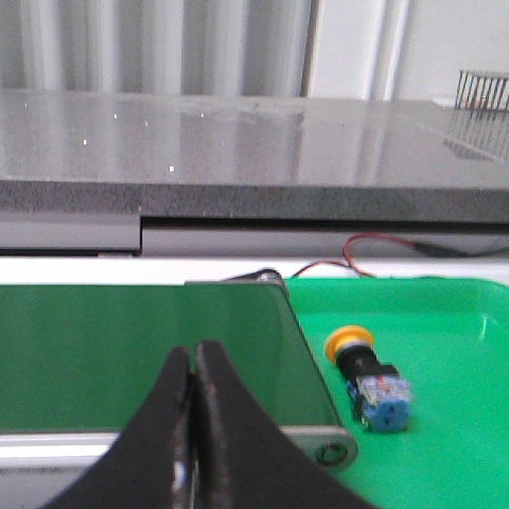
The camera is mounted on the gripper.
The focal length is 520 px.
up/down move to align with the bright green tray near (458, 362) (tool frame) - Down: 166 millimeters
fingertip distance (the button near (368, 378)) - 271 millimeters
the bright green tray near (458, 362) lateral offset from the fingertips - Right: 209 millimeters
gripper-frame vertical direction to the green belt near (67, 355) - Down
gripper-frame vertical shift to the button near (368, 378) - Down: 139 millimeters
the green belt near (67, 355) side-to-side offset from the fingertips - Left: 77 millimeters
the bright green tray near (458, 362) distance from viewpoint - 420 millimeters
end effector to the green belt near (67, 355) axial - 169 millimeters
